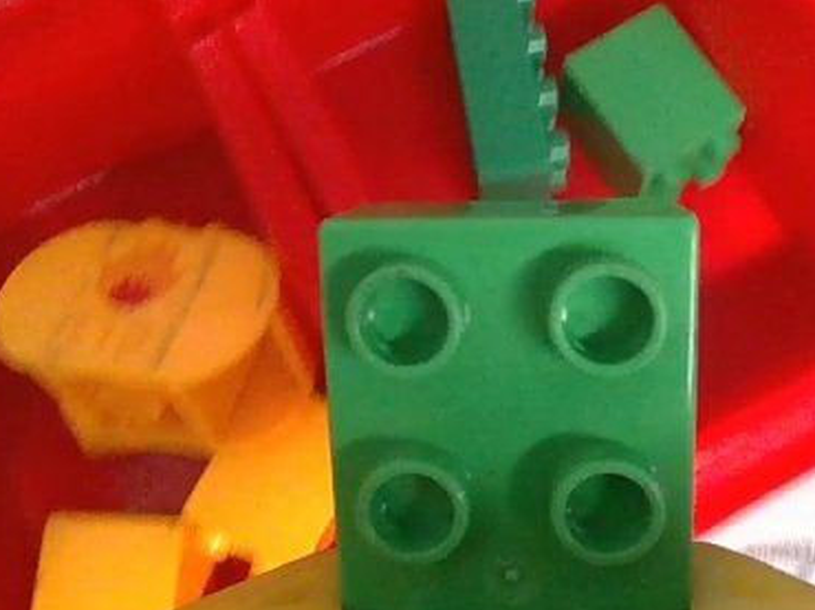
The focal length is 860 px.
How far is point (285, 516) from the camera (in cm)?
19.6
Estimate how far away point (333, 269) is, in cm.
7.4
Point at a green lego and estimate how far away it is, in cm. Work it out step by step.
Location: (512, 340)
Endpoints: (338, 504), (692, 504)
Size in pixels = 692 - 338 = 354 px
Actual size ~ 3.1 cm
Distance from the camera = focal length * actual size / size in pixels = 860 * 3.1 / 354 = 7.5 cm
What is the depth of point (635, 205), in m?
0.08
